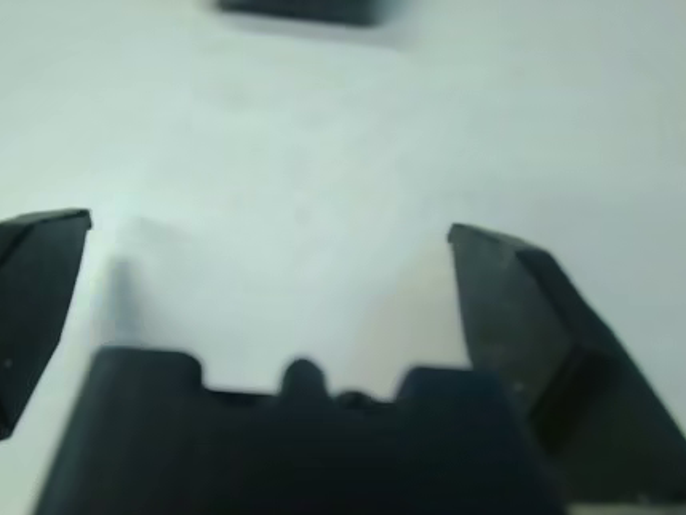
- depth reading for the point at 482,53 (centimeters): 16.4
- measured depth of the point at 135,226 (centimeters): 14.0
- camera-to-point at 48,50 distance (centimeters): 16.3
